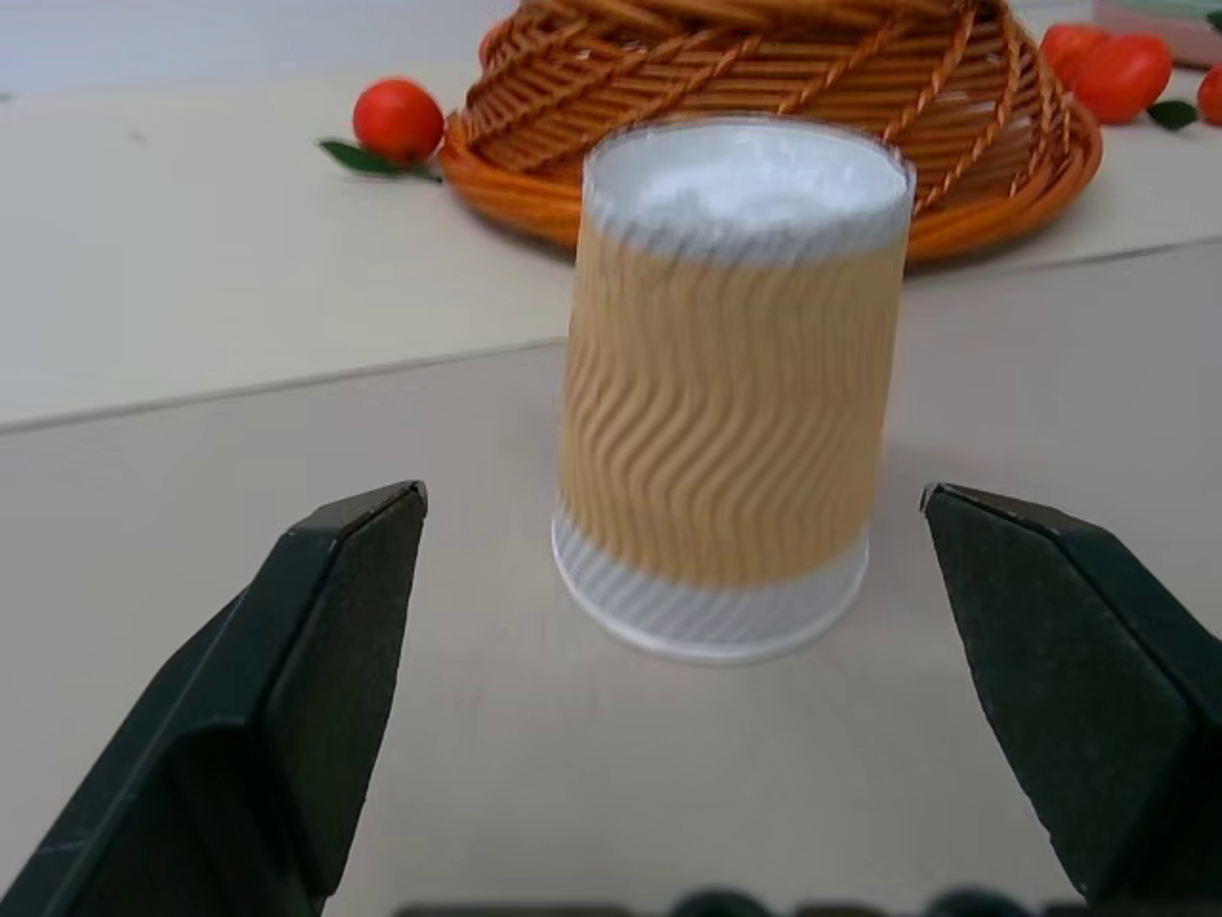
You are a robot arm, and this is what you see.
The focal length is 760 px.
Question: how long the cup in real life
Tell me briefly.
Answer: The real-world length of the cup comes to approximately 0.102m.

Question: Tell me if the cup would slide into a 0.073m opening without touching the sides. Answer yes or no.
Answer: Yes.

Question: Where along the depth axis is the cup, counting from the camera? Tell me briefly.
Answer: The range from the camera to the cup is 0.116m.

